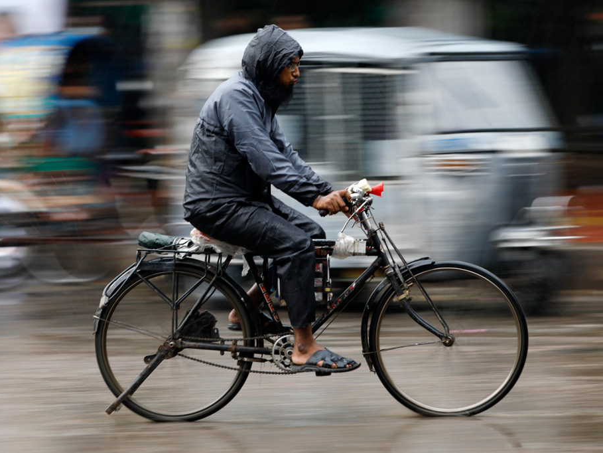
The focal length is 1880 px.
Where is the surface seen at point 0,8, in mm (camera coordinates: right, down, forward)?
(-3139, -2276, 19617)

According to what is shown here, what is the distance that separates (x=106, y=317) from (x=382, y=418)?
1.49 m

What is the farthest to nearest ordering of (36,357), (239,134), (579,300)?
(579,300)
(36,357)
(239,134)

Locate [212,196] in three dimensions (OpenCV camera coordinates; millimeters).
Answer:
(-431, -146, 9103)

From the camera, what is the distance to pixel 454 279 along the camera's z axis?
367 inches

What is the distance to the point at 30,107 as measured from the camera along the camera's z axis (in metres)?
18.4

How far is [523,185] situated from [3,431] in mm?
5449

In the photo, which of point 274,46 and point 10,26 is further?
point 10,26

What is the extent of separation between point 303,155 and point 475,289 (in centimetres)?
462

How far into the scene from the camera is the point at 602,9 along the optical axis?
23.8m

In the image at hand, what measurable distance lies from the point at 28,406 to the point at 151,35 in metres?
10.8

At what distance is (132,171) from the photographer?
18.7 metres

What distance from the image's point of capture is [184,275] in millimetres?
9462

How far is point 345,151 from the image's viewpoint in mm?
13773

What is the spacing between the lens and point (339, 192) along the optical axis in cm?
905

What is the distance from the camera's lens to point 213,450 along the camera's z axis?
8.74 meters

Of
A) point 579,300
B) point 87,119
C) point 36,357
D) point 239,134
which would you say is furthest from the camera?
point 87,119

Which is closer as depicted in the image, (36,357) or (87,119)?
(36,357)

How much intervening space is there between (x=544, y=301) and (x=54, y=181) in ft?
18.6

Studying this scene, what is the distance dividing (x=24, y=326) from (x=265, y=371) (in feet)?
16.3

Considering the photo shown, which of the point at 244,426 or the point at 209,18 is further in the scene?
the point at 209,18

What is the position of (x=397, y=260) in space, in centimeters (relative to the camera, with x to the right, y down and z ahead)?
(48, 17, 940)

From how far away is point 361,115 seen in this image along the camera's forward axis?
13749mm
